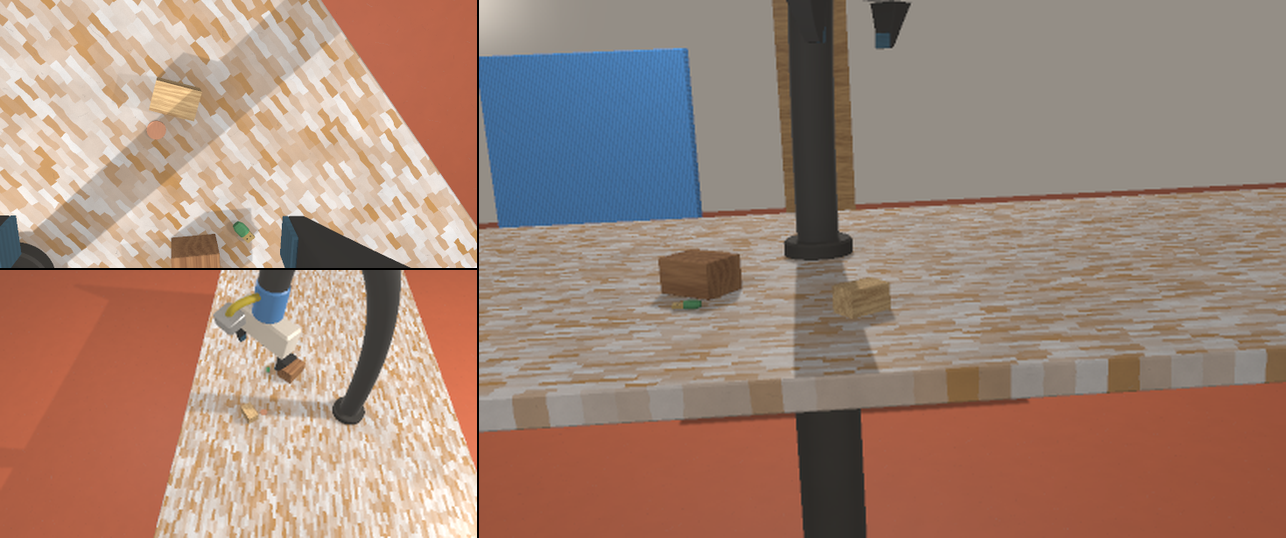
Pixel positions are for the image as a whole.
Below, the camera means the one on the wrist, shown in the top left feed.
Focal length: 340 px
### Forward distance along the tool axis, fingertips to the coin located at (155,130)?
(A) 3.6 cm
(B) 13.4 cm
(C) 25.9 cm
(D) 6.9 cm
(C) 25.9 cm

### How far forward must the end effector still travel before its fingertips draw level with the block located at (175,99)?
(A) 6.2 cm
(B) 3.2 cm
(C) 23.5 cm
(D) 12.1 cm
(C) 23.5 cm

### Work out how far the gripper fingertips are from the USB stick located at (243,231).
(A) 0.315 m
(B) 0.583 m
(A) 0.315 m

